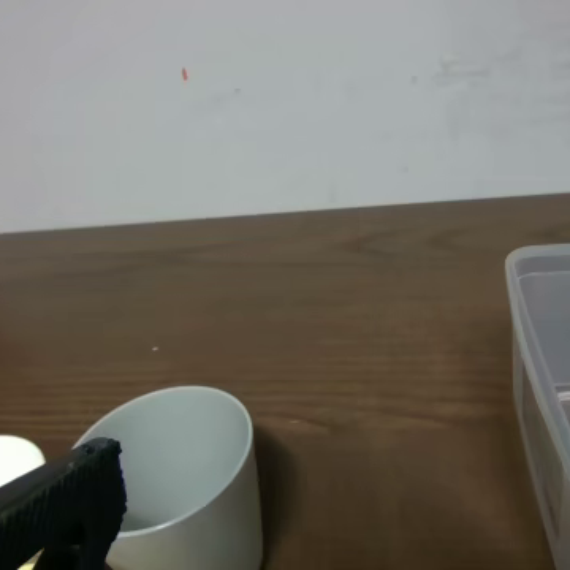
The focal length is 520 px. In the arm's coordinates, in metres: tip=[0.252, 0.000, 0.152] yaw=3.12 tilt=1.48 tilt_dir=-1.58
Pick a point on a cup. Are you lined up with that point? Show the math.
Cup: at (179, 428)
Where the gripper would land if lowered vertically: below the image
Gap right in the image ≈ -0.096 m
Gap up in the image ≈ 0.113 m
Image right, in the arm's axes = (cos(yaw), sin(yaw)) = (cos(3.12), sin(3.12)) = (-1.000, 0.022)
Image up, in the arm's axes = (-sin(yaw), cos(yaw)) = (-0.022, -1.000)
Move = gap right × image right + gap up × image up = -0.096 × (-1.000, 0.022) + 0.113 × (-0.022, -1.000) = (0.094, -0.115) m
Target = tip + move = (0.252, 0.000) + (0.094, -0.115) = (0.346, -0.115) m
Distance to move = √(0.094² + (-0.115)²) = 0.149 m
Lined up (within 0.02 m)? 0.149 ≥ 0.02, so no
